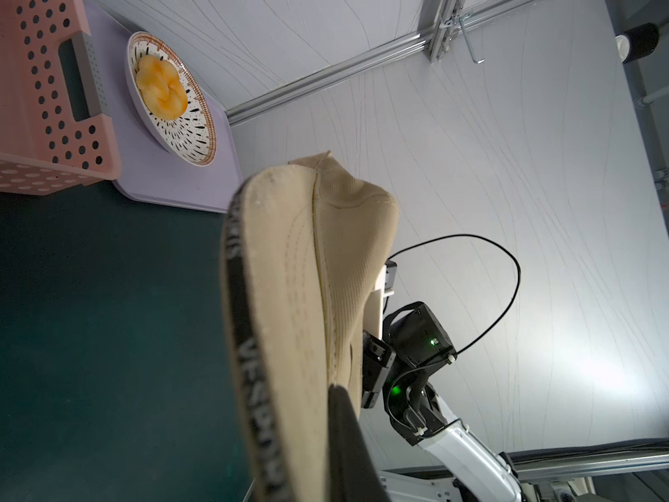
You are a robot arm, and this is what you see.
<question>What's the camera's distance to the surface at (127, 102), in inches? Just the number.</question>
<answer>15.5</answer>
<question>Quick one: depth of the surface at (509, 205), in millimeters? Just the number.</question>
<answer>706</answer>
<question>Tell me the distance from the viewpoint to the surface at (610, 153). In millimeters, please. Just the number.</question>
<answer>671</answer>
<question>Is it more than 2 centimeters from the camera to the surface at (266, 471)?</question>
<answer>yes</answer>
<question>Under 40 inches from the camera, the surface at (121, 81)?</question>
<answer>yes</answer>
